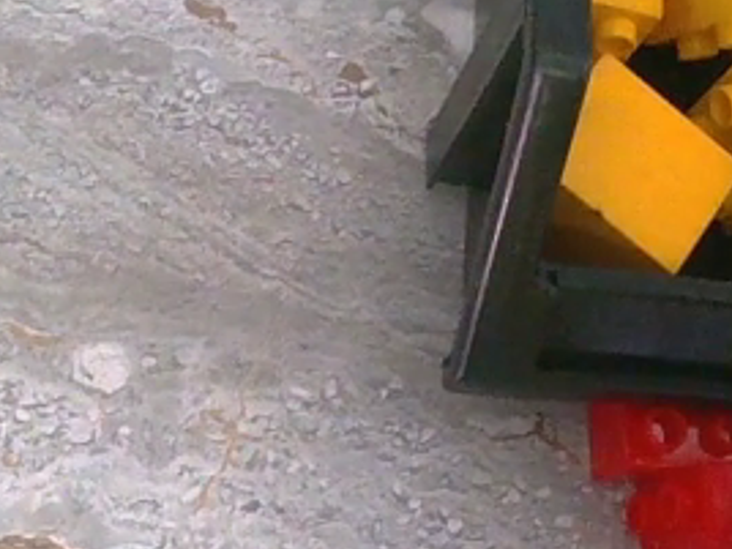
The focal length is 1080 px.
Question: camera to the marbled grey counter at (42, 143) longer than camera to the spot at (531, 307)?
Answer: Yes

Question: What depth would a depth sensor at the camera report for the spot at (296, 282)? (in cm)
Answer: About 23.1 centimeters

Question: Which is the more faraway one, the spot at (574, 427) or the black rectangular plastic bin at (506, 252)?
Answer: The spot at (574, 427)

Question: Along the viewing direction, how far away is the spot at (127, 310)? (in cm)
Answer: About 22.2 centimeters

